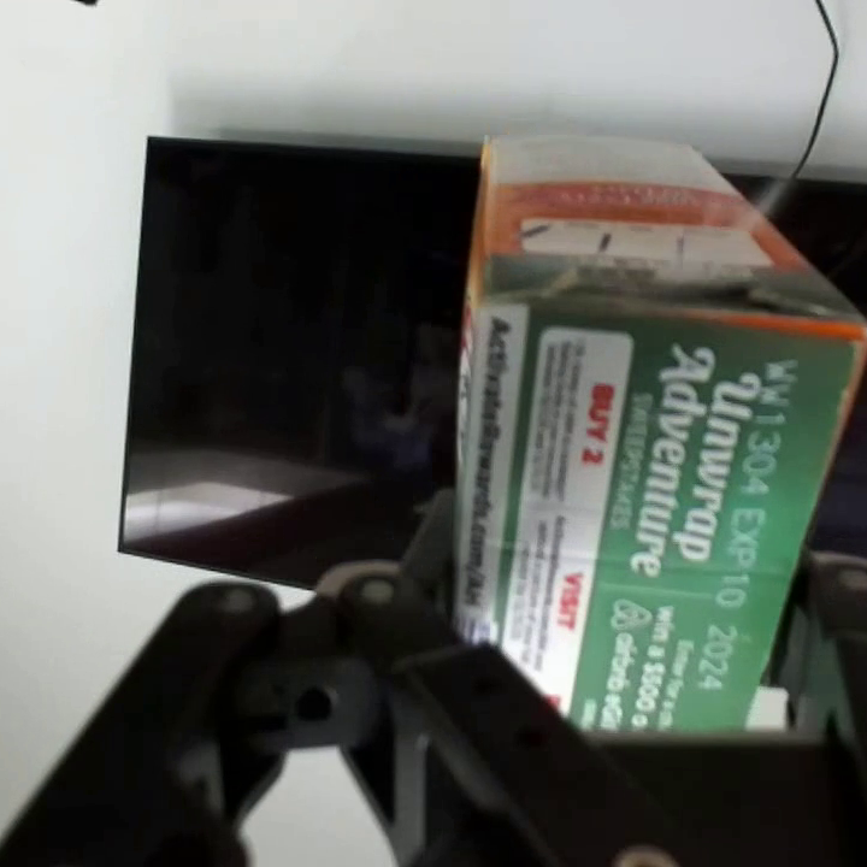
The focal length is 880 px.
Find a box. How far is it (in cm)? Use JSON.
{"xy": [667, 344], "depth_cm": 10.9}
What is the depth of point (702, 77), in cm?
126.1
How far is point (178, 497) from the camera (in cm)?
154.3
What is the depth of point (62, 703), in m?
1.814
